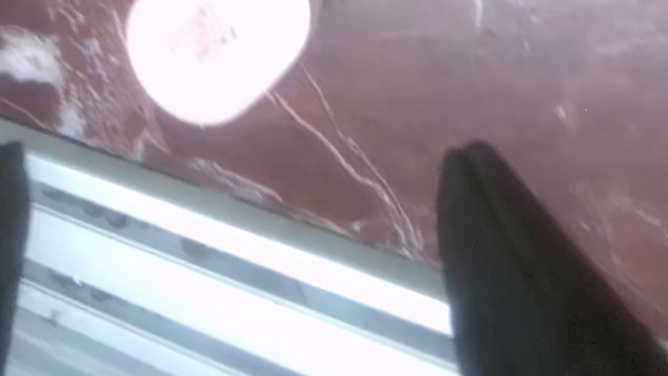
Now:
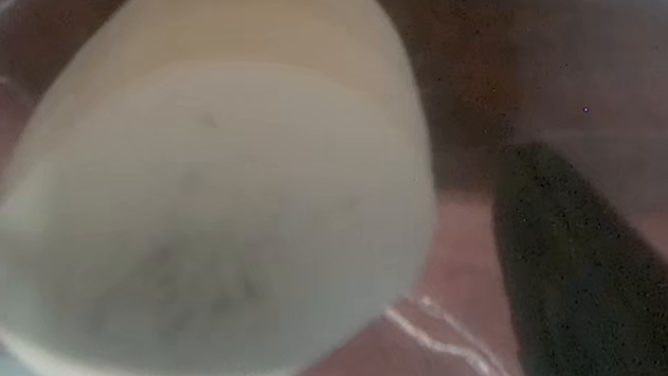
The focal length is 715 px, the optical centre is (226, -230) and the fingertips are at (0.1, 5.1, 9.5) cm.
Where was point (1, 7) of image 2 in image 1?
out of view
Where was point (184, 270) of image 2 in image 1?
[209, 22]
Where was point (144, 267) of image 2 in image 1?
[193, 20]
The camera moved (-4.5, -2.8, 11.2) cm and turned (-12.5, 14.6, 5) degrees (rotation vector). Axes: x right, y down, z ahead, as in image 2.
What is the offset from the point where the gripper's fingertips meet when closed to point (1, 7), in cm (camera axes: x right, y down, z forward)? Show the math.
Same point in image 1: out of view, so can't triangulate
Depth by eye ≈ 10.1 cm
Right of the camera ≈ -3.2 cm
Down from the camera ≈ 3.1 cm
Offset = (right, down, depth) - fingertips = (-3.2, 3.1, 10.1) - (0.1, 5.1, 9.5) = (-3.3, -2.0, 0.6) cm
Would closing now pinch that exact spot? maybe
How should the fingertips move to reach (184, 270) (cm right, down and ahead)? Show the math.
Same point in image 1: (209, 22)
Lens distortion: small
With the camera's turn undone = (209, 22) rotated by (12.5, -14.6, -5) degrees = (42, -130)
Disparity in y = -130 - 270 = -400 px
Pixels from centre = -130 - (-230) = 100 px
Depth = (focal length × move down - pixels from centre × move ahead) / disparity = (715 × (-2.8) - 100 × 11.2) / (-400) = (-2002 - 1120) / (-400) = -3122 / (-400) = 7.8 cm
Right of the camera ≈ -0.4 cm
Down from the camera ≈ 5.1 cm
Offset = (right, down, depth) - fingertips = (-0.4, 5.1, 7.8) - (0.1, 5.1, 9.5) = (-0.5, 0.0, -1.7) cm
Would closing now pinch that exact spot? yes
